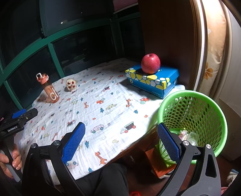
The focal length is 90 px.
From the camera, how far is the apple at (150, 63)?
About 13.2 in.

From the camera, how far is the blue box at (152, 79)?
About 13.6 in.

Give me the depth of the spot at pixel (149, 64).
About 13.3 in.

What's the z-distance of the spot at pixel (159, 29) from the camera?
About 13.2 in.

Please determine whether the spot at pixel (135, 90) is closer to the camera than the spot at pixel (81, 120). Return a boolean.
False

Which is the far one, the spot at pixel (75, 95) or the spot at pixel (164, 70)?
The spot at pixel (75, 95).

